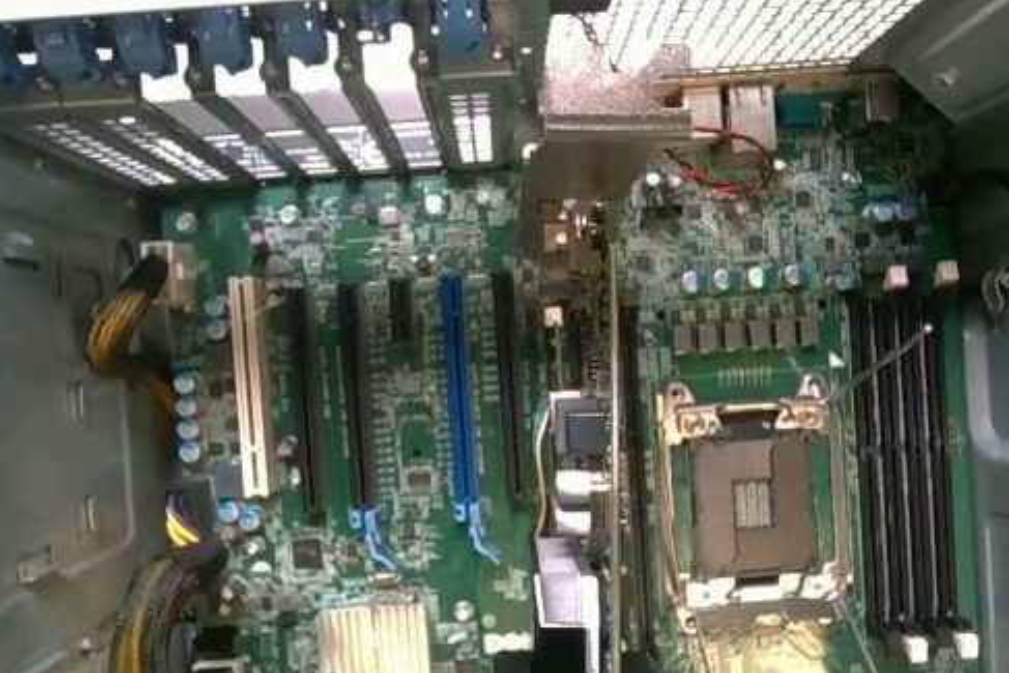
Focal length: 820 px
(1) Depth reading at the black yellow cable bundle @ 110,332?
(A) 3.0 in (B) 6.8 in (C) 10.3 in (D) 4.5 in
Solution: (C) 10.3 in
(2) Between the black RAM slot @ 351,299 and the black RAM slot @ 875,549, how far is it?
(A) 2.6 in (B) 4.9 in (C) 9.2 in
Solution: (C) 9.2 in
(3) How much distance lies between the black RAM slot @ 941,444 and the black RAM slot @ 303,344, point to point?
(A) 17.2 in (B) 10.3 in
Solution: (B) 10.3 in
